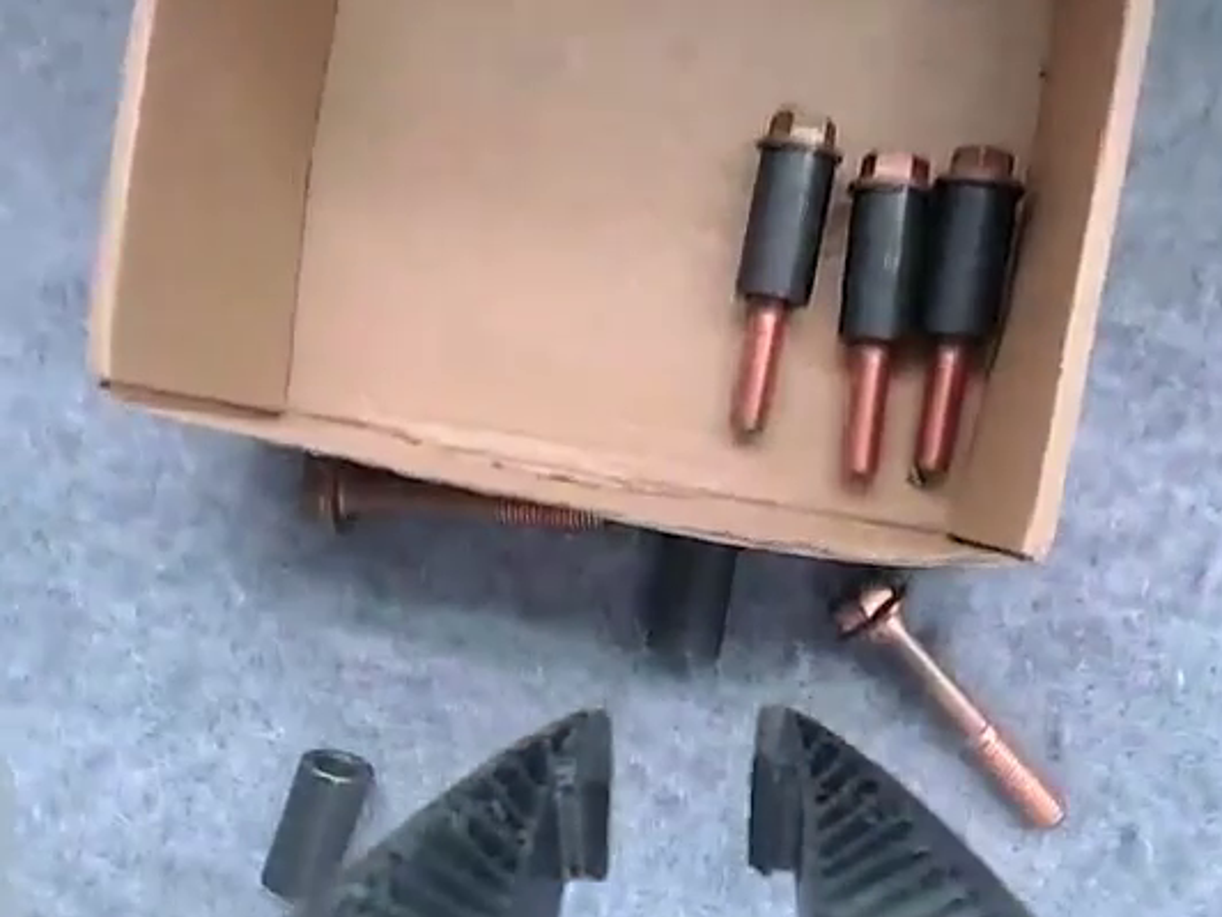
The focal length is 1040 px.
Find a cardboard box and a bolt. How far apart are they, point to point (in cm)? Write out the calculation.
Cardboard box: at (426, 235), depth ≈ 26.9 cm
Bolt: at (869, 614), depth ≈ 25.0 cm
Gap across the image ≈ 14.7 cm
Depth gap = 26.9 - 25.0 = 1.9 cm
Straight-line distance = sqrt(gap across the image^2 + depth gap^2) = sqrt(14.7^2 + 1.9^2) = 14.8 cm
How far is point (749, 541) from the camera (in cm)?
20.7
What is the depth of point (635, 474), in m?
0.26
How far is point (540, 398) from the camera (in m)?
0.27
